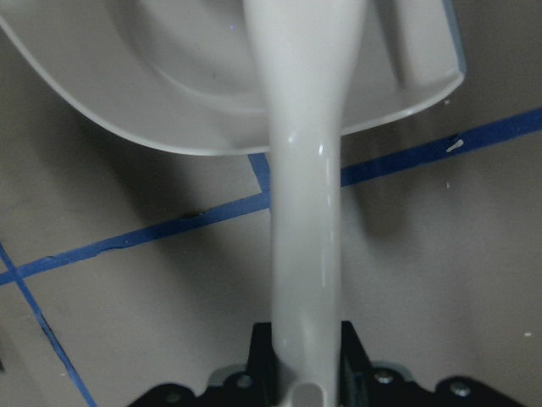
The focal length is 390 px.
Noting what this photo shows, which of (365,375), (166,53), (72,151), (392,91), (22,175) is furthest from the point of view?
(22,175)

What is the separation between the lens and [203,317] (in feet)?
0.889

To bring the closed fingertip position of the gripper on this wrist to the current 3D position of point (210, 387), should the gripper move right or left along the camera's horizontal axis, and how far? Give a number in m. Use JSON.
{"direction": "left", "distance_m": 0.030}

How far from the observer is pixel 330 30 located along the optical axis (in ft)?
0.421

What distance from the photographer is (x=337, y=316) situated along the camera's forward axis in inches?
5.36

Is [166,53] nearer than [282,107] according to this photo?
No

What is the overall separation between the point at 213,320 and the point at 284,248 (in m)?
0.156

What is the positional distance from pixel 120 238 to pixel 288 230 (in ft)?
0.568

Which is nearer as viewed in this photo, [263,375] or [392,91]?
[263,375]

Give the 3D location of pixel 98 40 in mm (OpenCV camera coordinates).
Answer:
(-85, -81, 193)

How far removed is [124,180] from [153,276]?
70 mm

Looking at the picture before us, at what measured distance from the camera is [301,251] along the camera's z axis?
0.133m

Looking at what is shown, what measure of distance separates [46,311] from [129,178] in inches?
6.25

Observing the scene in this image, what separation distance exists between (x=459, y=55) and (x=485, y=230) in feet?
0.278

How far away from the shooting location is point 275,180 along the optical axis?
5.33 inches

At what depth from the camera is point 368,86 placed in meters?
0.187

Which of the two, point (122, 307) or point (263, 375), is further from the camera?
point (122, 307)

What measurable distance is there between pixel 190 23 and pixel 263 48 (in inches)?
3.35

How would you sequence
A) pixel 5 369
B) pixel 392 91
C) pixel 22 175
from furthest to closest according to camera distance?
pixel 5 369, pixel 22 175, pixel 392 91

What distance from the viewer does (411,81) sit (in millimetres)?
181

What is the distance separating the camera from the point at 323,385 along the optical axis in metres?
0.135

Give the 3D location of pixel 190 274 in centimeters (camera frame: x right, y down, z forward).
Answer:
(-5.4, 4.6, 26.1)

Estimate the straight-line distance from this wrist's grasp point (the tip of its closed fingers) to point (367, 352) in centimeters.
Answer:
9.9

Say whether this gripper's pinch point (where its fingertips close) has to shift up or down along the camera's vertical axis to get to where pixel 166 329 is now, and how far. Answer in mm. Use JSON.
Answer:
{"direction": "down", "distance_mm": 33}

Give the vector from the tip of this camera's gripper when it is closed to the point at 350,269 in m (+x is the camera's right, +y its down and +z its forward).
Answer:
(0.032, -0.021, 0.064)

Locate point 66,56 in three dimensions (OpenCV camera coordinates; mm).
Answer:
(-91, -66, 173)

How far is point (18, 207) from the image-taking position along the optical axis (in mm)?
286
